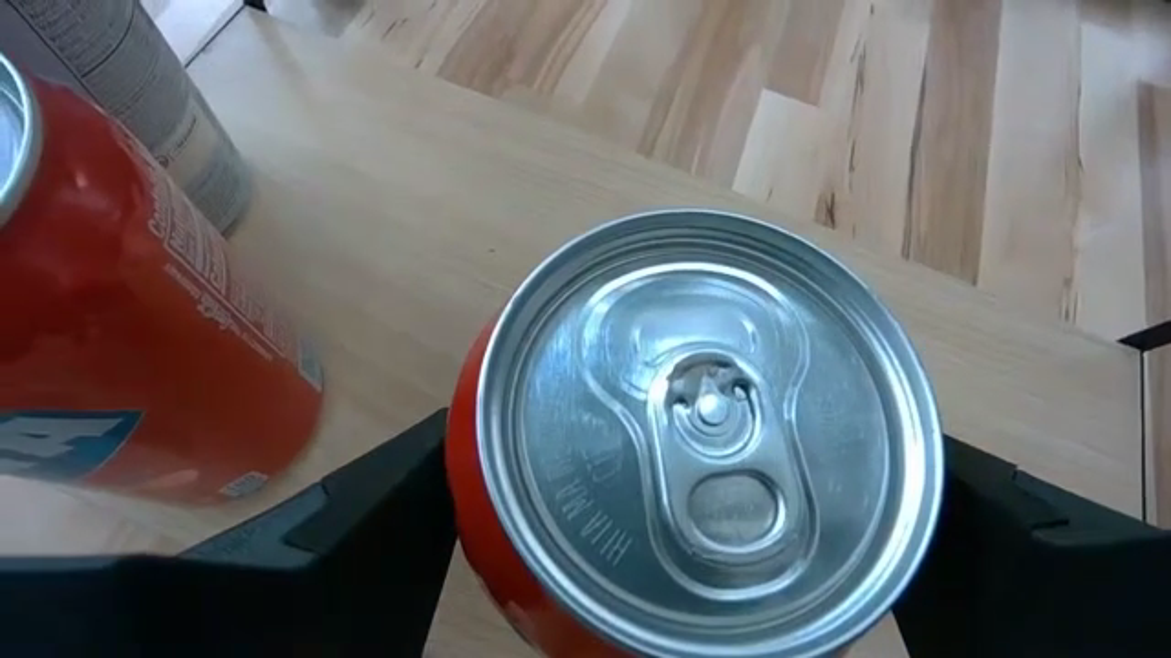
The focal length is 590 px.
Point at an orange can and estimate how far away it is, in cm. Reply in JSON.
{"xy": [694, 439], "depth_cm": 7.6}
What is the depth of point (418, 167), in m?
0.238
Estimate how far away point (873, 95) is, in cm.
33.8
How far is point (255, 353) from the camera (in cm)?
14.5
